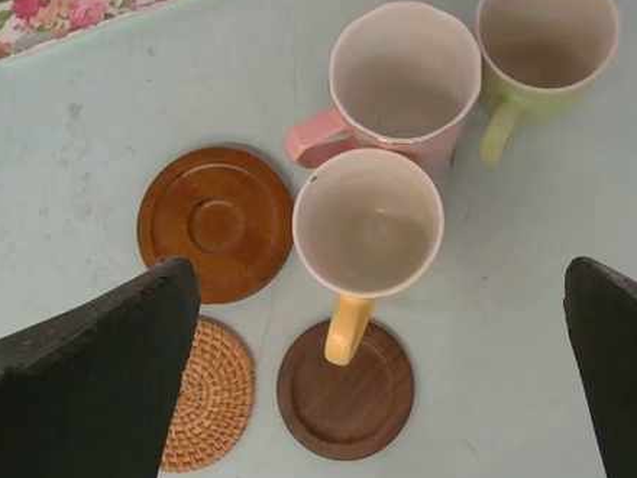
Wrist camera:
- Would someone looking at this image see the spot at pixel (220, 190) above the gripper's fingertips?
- Yes.
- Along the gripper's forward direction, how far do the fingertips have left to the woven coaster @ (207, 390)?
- Counting only the direction the gripper points, the woven coaster @ (207, 390) is ahead of the jaw tips by 8.1 cm.
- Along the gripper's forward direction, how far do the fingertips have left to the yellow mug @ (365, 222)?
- Counting only the direction the gripper points, the yellow mug @ (365, 222) is ahead of the jaw tips by 17.2 cm.
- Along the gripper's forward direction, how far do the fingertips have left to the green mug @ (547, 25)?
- Counting only the direction the gripper points, the green mug @ (547, 25) is ahead of the jaw tips by 24.7 cm.
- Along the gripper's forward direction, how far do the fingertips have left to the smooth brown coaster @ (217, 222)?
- Counting only the direction the gripper points, the smooth brown coaster @ (217, 222) is ahead of the jaw tips by 18.0 cm.
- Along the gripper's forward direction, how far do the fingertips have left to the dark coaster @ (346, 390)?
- Counting only the direction the gripper points, the dark coaster @ (346, 390) is ahead of the jaw tips by 7.9 cm.
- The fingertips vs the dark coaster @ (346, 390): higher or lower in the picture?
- In the picture, the fingertips appear higher than the dark coaster @ (346, 390).
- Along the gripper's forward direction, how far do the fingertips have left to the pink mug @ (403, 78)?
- Counting only the direction the gripper points, the pink mug @ (403, 78) is ahead of the jaw tips by 22.3 cm.
